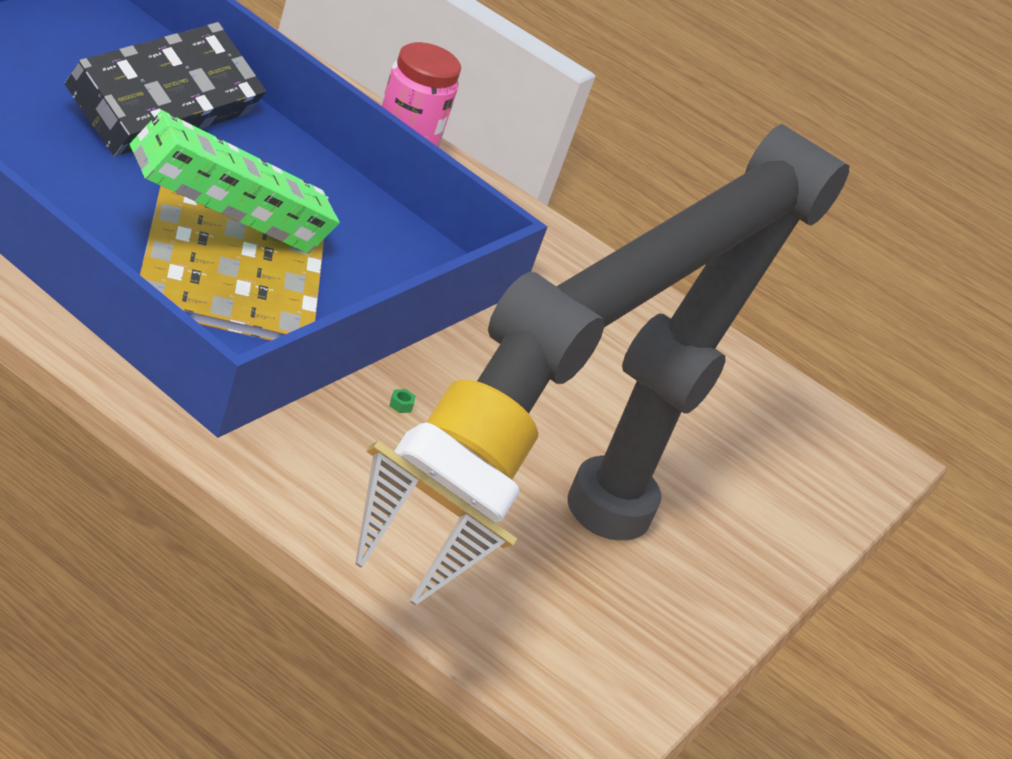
1. What's the camera's distance to the book at 229,271? A rough figure will do.
About 1.7 meters from the camera.
2. What's the z-distance of the nut at 402,401 from the camera? A rough figure will do.
That's 1.7 meters.
3. If I'm looking through this camera, how far away is the box at 233,182? A rough figure will do.
1.7 meters or so.
4. Could you estimate how far pixel 180,207 is from the camera? A rough figure will do.
Pixel 180,207 sits about 1.8 meters away.
5. Say the depth of pixel 551,540. A rough figure will do.
1.6 meters or so.
6. For pixel 701,225 and pixel 207,275, which is farther from the camera?
Pixel 207,275 is further away.
7. What's the spatial distance between pixel 701,225 and the nut at 402,401? A rough figure will do.
0.3 meters or so.
